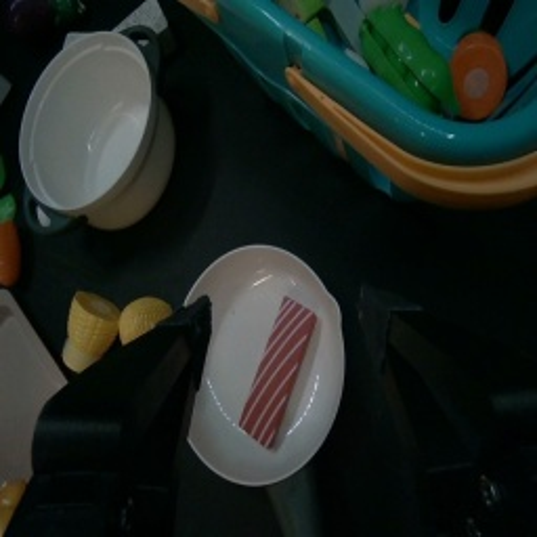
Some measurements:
| the white pot at column 97, row 141 physical width | 4.8 inches. |
| depth of the white pot at column 97, row 141 | 12.3 inches. |
| the white plate at column 246, row 286 range from camera | 9.8 inches. |
